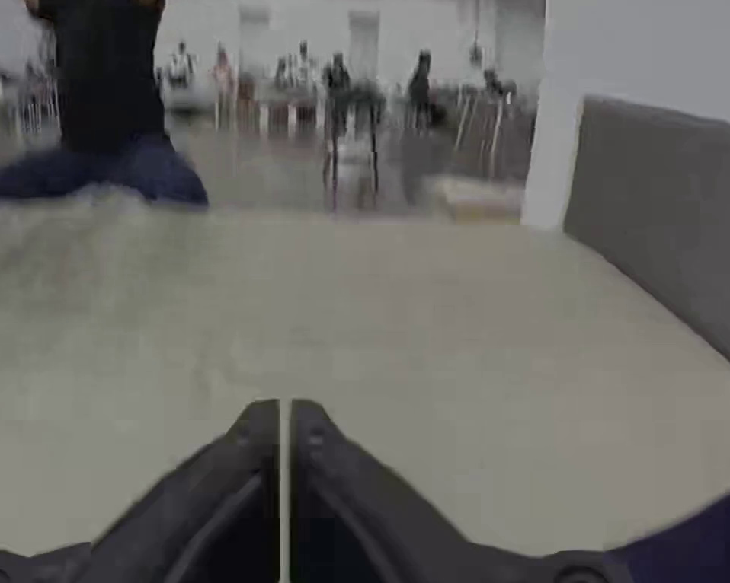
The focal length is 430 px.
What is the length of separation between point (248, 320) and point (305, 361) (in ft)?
0.405

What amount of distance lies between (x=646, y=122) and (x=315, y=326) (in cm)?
84.2

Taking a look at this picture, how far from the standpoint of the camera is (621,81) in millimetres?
988

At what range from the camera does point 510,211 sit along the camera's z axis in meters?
3.051

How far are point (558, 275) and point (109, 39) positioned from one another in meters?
1.350

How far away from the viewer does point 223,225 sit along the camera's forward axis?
94.3cm

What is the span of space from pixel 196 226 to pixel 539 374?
761mm

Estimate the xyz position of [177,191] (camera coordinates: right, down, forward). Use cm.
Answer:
(-50.1, -26.5, 106.7)

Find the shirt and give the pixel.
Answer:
[702, 573]

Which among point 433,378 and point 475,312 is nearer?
point 433,378

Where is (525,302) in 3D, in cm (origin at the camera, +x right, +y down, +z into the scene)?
(29.2, 2.6, 76.6)

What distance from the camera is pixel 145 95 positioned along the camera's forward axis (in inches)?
44.43

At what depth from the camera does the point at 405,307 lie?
2.313 feet

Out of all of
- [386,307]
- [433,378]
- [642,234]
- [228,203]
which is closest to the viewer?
[433,378]

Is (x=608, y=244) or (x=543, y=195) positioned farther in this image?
(x=543, y=195)

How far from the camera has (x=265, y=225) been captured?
3.186 ft

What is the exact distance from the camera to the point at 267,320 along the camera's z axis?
2.043ft

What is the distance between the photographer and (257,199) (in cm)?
286.3
